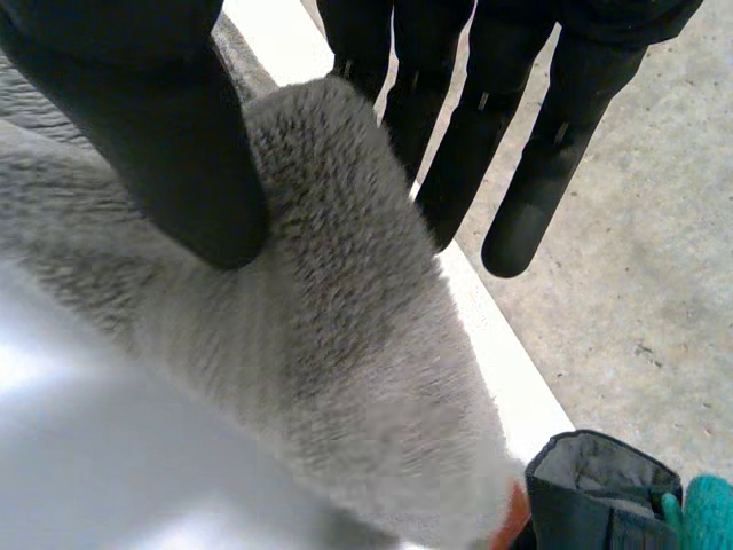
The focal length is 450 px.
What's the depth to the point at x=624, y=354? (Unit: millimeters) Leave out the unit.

471

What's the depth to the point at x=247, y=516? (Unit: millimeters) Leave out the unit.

171

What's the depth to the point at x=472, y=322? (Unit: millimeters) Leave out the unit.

449

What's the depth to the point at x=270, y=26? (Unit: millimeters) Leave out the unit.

489

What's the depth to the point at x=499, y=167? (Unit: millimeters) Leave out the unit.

527

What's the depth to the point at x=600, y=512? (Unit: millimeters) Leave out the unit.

164

